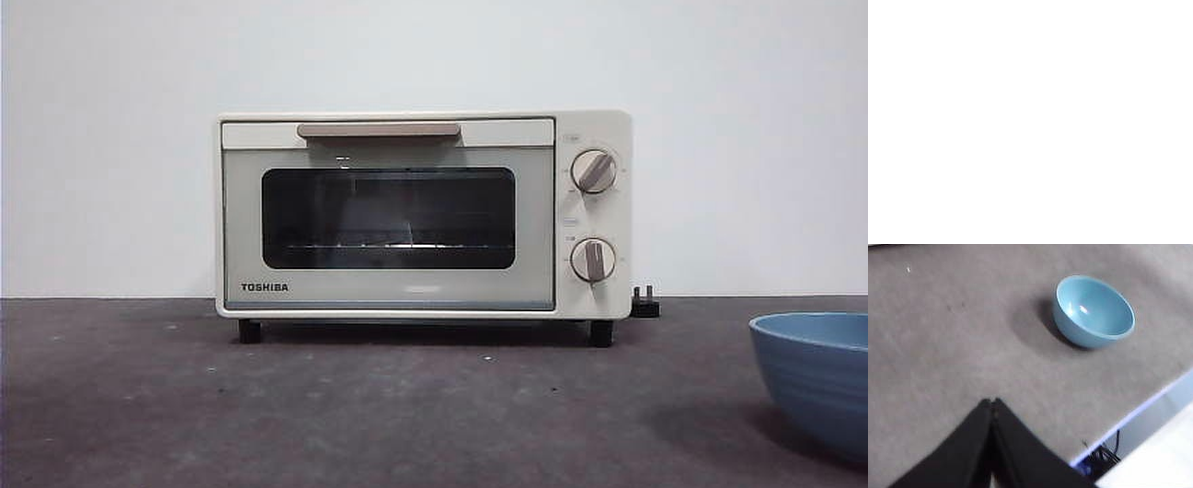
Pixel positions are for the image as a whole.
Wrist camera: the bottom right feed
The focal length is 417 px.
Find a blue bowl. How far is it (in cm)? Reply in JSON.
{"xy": [1094, 310], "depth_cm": 64.7}
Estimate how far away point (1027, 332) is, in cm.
59.8
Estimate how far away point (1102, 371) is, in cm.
59.1
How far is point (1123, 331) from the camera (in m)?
0.59
